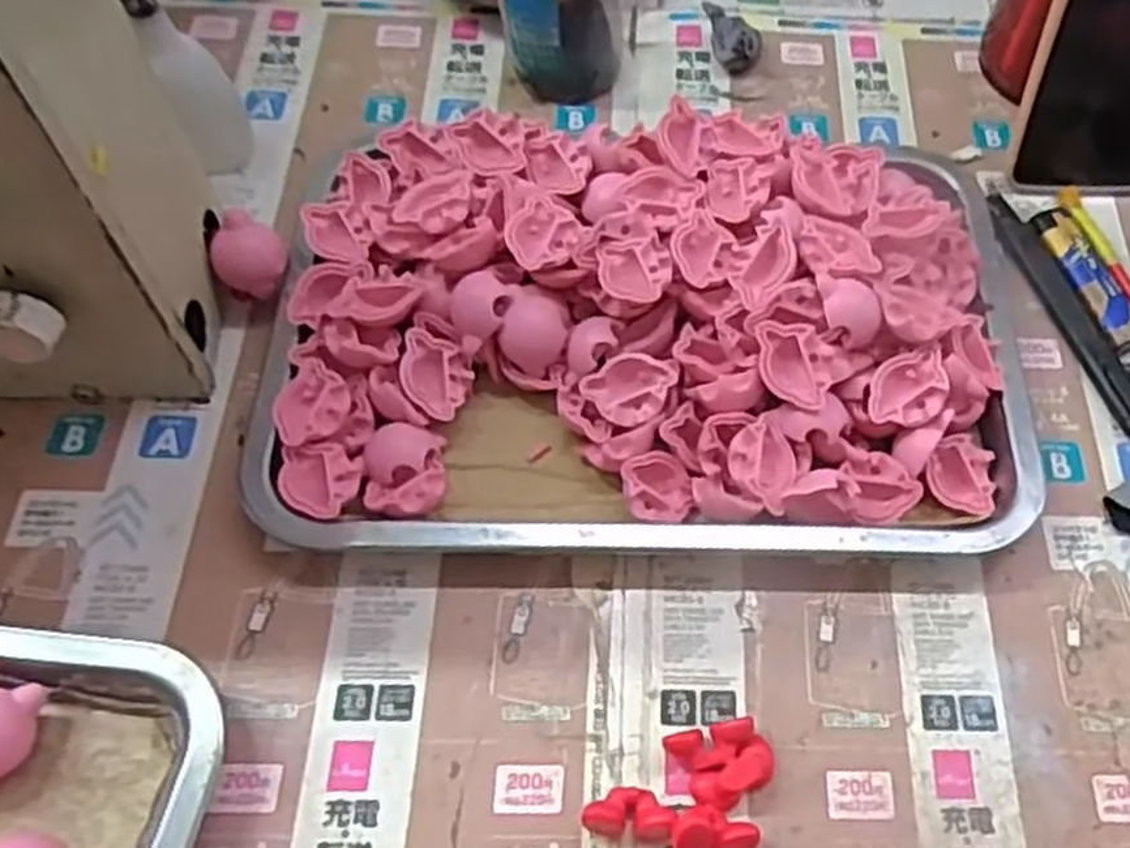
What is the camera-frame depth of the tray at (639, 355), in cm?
41.5
